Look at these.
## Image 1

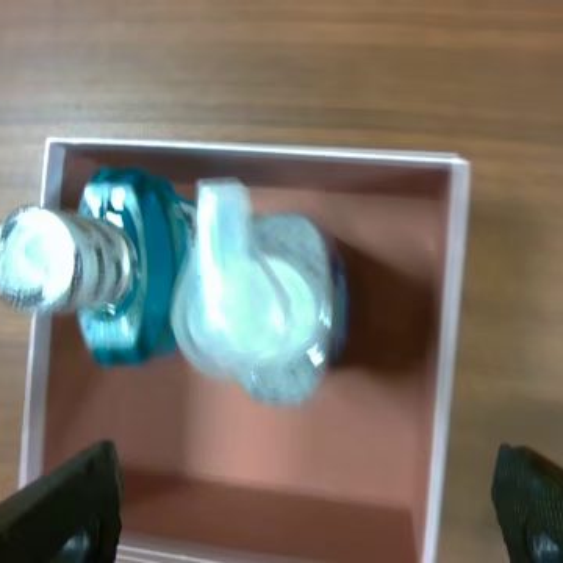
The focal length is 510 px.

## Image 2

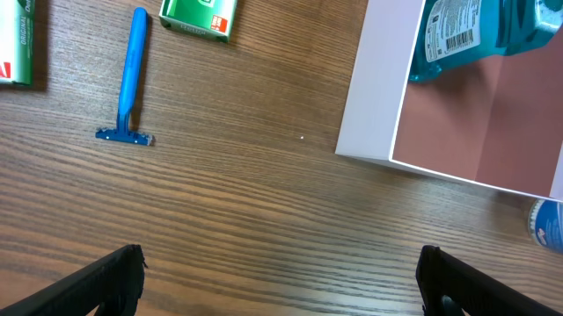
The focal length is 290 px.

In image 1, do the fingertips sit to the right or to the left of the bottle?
right
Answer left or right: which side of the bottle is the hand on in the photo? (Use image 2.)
left
